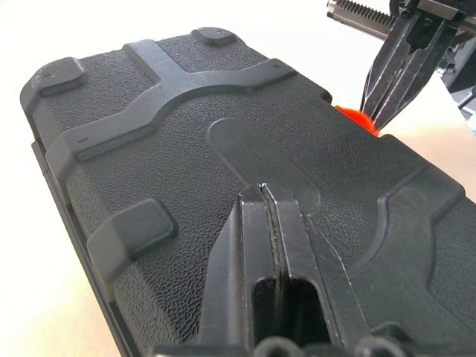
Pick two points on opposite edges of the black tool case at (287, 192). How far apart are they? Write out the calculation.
Real size ≈ 18.3 cm
Endpoints: (51, 192), (464, 192)
Size in pixels = 464 - 51 = 413 px
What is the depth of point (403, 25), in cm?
15.5
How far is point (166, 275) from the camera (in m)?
0.095
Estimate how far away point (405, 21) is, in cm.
15.5
